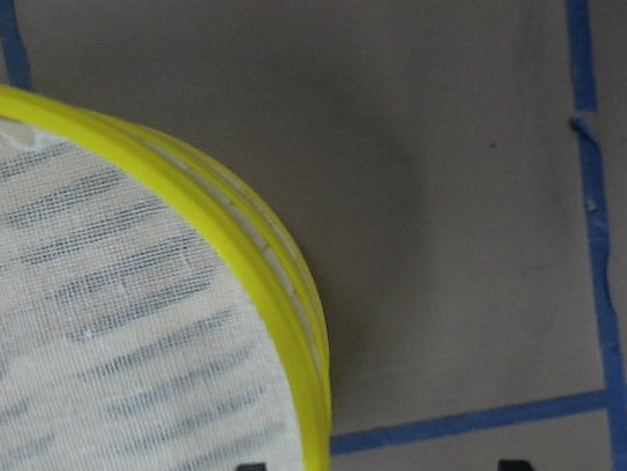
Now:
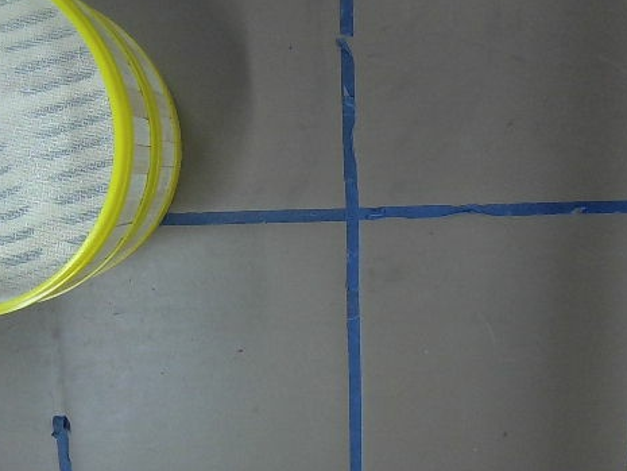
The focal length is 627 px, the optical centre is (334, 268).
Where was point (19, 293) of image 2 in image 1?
out of view
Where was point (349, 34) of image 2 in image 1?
[591, 109]
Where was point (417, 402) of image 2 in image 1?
out of view
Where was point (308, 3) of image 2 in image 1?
[516, 68]
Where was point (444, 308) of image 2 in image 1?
out of view
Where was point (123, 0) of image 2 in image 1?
[204, 107]
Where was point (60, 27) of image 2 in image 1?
[132, 204]
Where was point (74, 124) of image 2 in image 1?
[185, 383]
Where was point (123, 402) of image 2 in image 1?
out of view
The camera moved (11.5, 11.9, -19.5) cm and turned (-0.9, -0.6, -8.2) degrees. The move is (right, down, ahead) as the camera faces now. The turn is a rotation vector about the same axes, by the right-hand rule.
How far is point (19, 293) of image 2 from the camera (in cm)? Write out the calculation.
In image 1: out of view, so can't triangulate
Estimated depth ~ 41.6 cm
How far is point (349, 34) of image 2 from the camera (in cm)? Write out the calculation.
In image 1: (591, 109)
Lens distortion: small
With the camera's turn undone = (591, 109) rotated by (0.9, 0.6, 8.2) degrees = (621, 137)
Disparity in x = 621 - 349 = 272 px
Pixels from centre = 621 - 334 = 287 px
Depth = (focal length * move right - pixels from centre * move ahead) / disparity = (627 * 11.5 - 287 * (-19.5)) / 272 = (7210.5 - (-5596.5)) / 272 = 12807 / 272 = 47.1 cm
